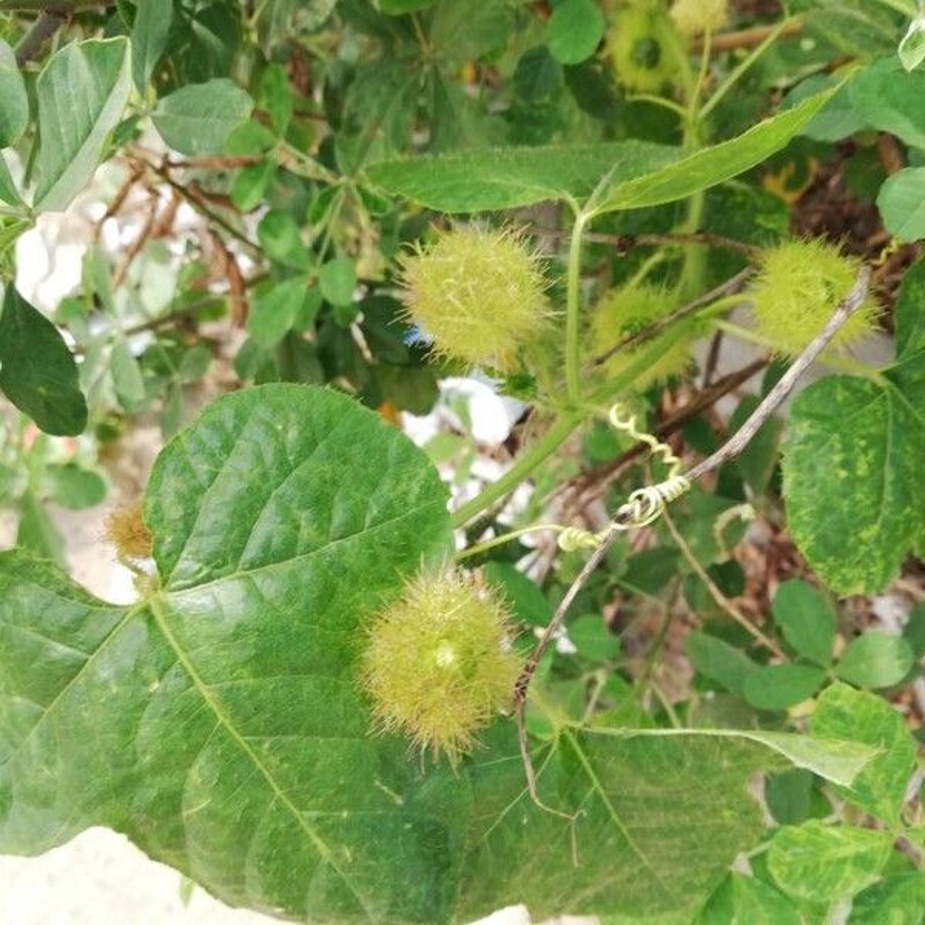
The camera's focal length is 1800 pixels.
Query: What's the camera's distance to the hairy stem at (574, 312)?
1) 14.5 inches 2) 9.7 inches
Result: 1)
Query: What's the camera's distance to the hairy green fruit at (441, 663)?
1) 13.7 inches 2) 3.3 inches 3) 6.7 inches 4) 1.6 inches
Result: 1)
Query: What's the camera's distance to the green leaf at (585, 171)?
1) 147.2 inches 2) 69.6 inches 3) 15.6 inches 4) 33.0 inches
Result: 3)
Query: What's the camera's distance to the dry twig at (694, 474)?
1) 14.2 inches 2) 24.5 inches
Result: 1)
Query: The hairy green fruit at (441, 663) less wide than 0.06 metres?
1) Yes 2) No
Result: 1)
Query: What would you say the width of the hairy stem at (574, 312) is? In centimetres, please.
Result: 0.3 centimetres
